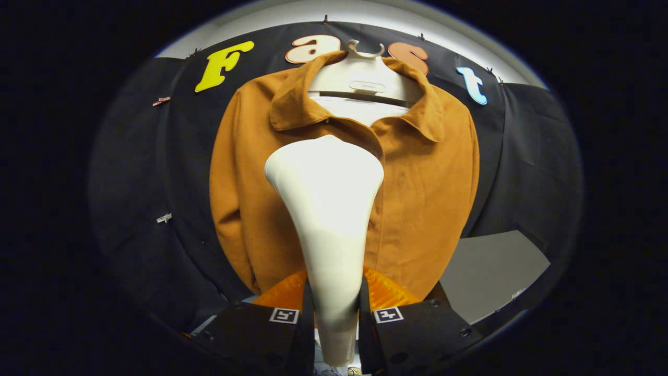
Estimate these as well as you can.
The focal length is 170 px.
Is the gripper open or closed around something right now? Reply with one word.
Closed
How far does the spot at (442,258) lie from the point of view of this shot (cm)? Round it.
About 23 cm from the camera.
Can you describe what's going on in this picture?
A brown collared garment hangs on a white hanger in front of a black cloth backdrop decorated with colorful letters. In the foreground, a gripper with orange fingers holds a white object with a flared head up in front of the garment.
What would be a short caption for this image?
Gripper holding a white device before a hanging brown jacket
